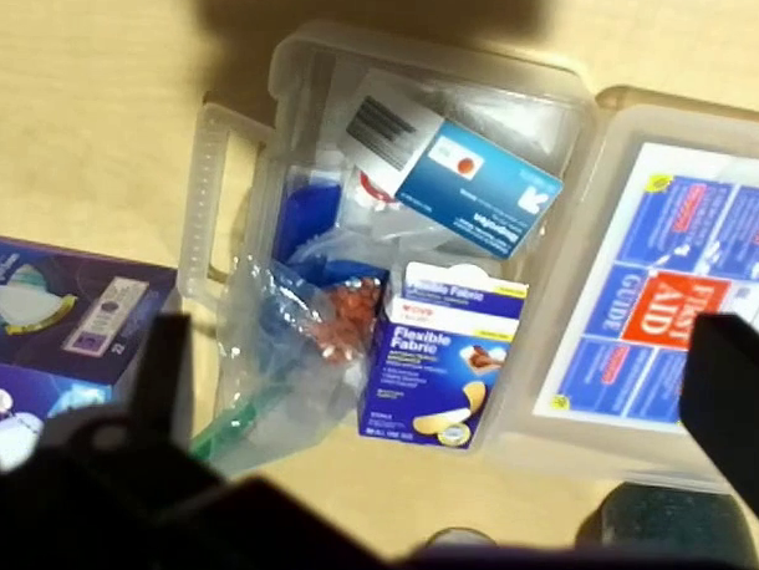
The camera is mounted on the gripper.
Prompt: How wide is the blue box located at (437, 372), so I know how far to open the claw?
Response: around 0.081 meters

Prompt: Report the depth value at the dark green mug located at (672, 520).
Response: around 0.612 meters

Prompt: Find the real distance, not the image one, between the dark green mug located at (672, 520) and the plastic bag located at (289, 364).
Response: around 0.288 meters

